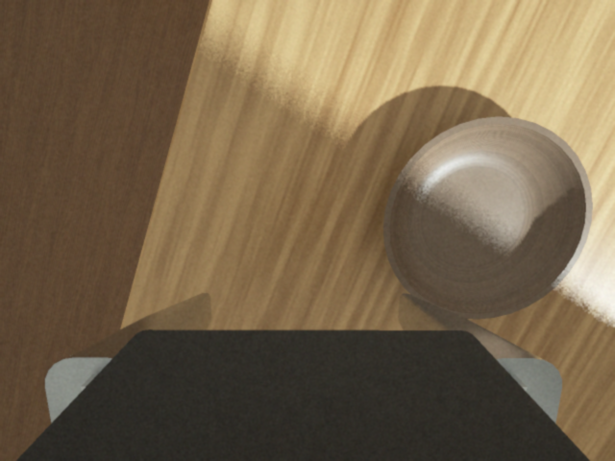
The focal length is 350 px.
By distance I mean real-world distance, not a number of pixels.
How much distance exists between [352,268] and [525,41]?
136 millimetres

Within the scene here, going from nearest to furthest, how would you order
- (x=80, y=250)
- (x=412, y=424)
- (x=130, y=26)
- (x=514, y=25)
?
(x=412, y=424)
(x=514, y=25)
(x=130, y=26)
(x=80, y=250)

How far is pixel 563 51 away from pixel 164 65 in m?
1.017

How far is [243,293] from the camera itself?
7.67 inches

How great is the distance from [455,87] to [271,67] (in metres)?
0.089

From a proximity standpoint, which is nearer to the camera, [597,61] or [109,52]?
[597,61]

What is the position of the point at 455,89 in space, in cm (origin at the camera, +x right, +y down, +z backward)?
(7.1, -6.8, -16.9)

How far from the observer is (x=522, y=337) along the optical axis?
0.199 meters

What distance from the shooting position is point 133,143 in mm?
1012

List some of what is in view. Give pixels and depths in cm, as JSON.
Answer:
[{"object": "bowl", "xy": [488, 217], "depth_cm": 17.9}]

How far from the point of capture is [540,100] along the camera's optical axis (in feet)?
0.557

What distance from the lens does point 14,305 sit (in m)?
1.135

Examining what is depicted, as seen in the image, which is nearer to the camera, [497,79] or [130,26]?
[497,79]

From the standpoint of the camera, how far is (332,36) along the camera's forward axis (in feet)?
0.539

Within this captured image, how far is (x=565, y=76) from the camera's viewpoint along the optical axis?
167 millimetres

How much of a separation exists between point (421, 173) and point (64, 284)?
50.14 inches

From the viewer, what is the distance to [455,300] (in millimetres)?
180

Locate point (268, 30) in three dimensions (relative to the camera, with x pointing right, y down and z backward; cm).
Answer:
(-1.8, -9.4, -16.4)
